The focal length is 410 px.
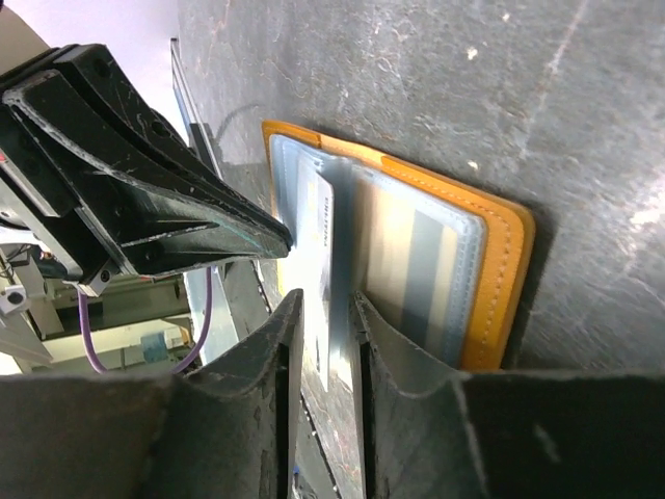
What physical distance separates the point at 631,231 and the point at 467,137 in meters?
0.044

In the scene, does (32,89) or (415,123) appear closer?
(415,123)

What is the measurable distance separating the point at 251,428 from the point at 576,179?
7.4 cm

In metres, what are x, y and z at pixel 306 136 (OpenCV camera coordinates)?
(-0.011, -0.049, 0.174)

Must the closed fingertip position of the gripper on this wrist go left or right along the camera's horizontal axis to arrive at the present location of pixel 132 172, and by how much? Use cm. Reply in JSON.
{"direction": "left", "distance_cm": 8.1}

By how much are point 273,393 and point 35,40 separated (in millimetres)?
187

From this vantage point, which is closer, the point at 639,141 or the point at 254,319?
the point at 639,141

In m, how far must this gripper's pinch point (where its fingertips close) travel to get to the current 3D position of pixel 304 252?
0.040

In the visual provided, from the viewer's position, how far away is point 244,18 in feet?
0.841

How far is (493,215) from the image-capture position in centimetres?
8.9

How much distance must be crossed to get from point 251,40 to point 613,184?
0.764 feet

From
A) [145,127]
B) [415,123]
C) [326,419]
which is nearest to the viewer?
[415,123]

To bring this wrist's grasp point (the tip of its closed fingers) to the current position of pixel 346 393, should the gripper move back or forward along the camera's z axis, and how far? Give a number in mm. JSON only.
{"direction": "forward", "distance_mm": 43}

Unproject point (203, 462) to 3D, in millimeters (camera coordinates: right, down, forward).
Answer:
(-16, 26, 51)

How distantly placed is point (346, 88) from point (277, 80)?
0.080m

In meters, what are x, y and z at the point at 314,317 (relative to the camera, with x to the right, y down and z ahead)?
(-0.008, 0.031, 0.187)

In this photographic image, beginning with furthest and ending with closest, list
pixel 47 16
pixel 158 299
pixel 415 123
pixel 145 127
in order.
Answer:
pixel 158 299
pixel 47 16
pixel 145 127
pixel 415 123

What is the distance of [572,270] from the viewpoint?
0.081m

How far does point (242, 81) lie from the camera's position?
0.280 meters

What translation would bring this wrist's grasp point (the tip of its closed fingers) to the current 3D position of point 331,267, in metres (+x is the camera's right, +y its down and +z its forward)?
(0.003, -0.011, 0.006)

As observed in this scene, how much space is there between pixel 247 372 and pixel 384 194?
0.070 meters

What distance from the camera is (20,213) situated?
17.2cm

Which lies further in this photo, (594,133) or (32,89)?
(32,89)

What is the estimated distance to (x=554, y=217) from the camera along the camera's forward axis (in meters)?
0.083

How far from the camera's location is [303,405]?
0.846 feet

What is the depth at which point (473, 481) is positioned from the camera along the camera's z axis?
0.131ft

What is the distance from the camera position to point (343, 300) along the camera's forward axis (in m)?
0.164
